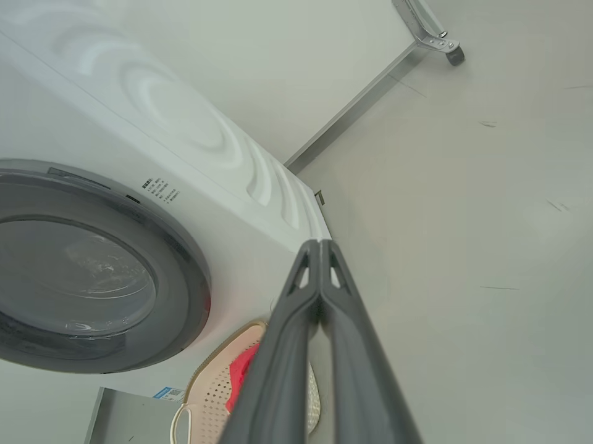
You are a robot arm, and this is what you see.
From the camera's point of view, is the point at (31, 225) or the point at (381, 72) farther away?
The point at (381, 72)
depth of the point at (272, 77)
0.900 meters
How much distance lies between the point at (452, 305) and the point at (272, 77), point to point?
0.768 meters
The point at (186, 378) — depth?
0.700 meters
What's the distance between the point at (35, 323) and the point at (31, 225)?
0.237 meters
